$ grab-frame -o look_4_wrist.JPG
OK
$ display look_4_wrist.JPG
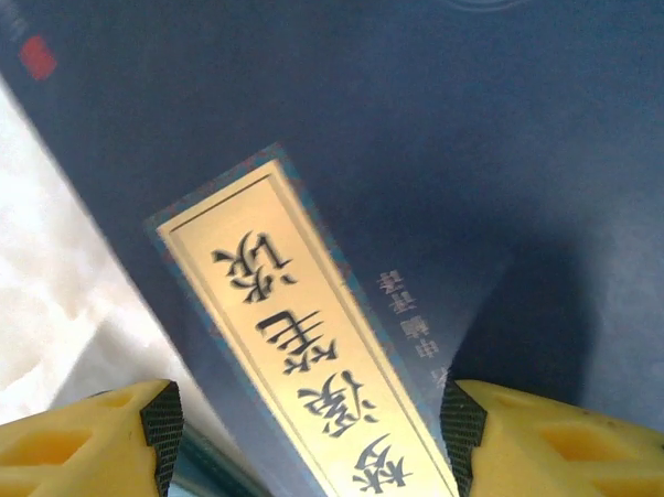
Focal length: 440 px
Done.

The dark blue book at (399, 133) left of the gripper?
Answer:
No
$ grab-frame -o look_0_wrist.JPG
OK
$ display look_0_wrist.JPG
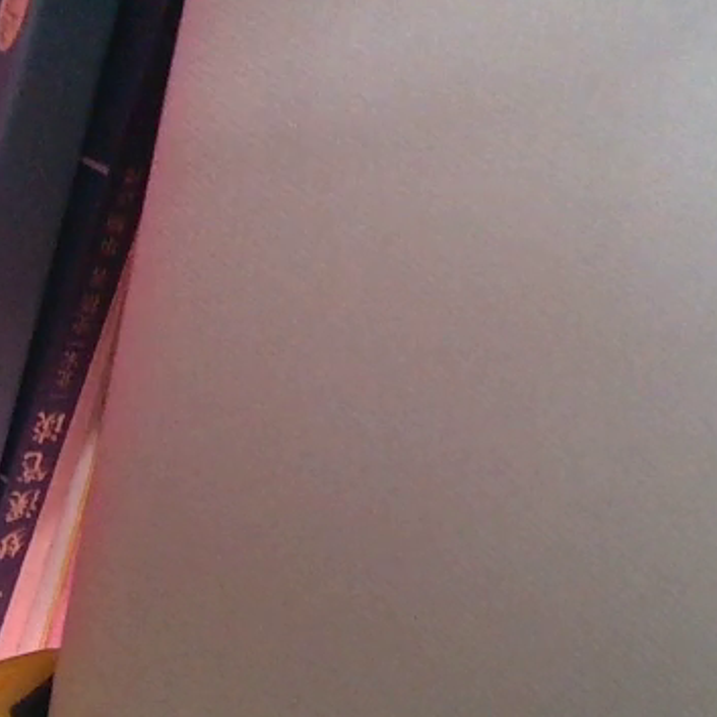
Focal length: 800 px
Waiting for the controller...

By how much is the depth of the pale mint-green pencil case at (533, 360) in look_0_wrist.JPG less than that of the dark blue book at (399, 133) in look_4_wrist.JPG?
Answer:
22 millimeters
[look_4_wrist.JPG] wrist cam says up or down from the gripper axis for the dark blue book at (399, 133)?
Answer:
Up
